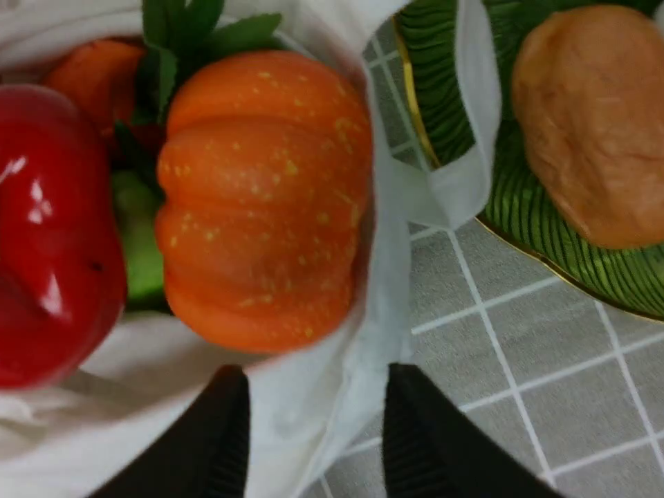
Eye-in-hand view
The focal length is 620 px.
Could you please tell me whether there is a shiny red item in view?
Yes, there is a shiny red item at the left side of the photo.
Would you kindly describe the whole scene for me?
A white bag on the left holds an orange pumpkin, a glossy red item that looks like a pepper, and some greenery. To the right, a rounded brownish-orange object rests on a green leaf-like dish with a gold rim. The surface beneath is grey with white lines, and two dark gripper fingers reach in from the bottom.
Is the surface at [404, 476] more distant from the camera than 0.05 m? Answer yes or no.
Yes.
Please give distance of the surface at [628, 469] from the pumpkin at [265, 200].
I'd say 0.231 m.
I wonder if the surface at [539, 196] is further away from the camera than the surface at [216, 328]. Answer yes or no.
Yes.
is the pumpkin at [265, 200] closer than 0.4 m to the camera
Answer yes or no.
Yes.
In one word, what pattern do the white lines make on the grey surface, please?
Grid
